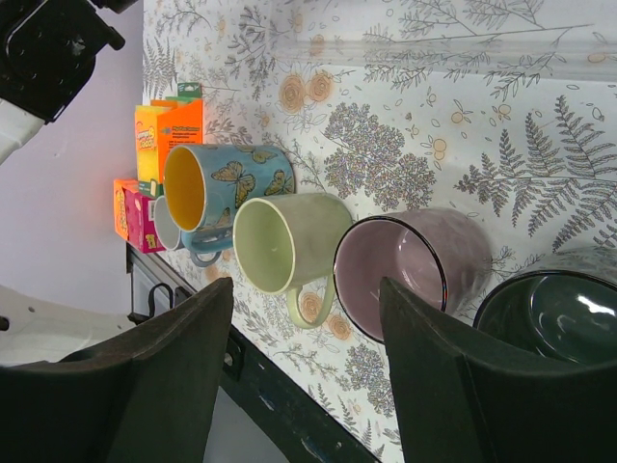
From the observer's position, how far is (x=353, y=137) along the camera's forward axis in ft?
1.172

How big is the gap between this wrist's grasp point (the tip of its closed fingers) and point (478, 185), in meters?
0.194

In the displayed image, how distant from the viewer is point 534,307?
0.265m

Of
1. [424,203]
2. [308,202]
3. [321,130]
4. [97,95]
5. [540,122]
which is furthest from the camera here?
[97,95]

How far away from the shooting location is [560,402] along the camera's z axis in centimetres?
4.7

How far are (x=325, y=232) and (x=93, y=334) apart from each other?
0.303 meters

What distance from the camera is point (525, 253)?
268 mm

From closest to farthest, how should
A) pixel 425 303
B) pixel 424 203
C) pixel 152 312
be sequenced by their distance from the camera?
pixel 425 303 → pixel 424 203 → pixel 152 312

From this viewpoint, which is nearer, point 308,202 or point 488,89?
point 488,89

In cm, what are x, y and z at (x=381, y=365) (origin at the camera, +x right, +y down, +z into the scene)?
(7.2, 12.9, 37.7)

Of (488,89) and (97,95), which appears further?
(97,95)

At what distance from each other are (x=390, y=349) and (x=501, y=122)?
0.210 metres

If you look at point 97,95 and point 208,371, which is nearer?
point 208,371

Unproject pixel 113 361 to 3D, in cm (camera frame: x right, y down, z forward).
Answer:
(-3.6, 2.3, 6.9)

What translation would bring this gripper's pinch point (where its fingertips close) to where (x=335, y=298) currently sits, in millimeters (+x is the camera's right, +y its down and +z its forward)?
(30, 48, 260)

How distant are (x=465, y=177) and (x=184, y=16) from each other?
0.458 metres

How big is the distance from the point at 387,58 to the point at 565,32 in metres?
0.130

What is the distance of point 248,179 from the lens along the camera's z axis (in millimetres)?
370

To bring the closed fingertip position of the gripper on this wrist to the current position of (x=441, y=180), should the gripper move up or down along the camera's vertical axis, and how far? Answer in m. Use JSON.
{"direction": "up", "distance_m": 0.063}

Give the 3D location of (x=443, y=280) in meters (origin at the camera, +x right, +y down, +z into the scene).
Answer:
(0.079, 0.026, 0.222)

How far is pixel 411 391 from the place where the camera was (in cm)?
10.4

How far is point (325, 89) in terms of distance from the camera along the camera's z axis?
0.371 meters

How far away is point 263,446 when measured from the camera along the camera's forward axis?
1.833 feet

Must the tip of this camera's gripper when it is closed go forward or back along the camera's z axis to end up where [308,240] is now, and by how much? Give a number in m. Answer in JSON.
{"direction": "forward", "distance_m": 0.169}

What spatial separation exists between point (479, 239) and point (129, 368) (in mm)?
268

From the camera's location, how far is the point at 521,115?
0.256 meters

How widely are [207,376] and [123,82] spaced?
0.703 m
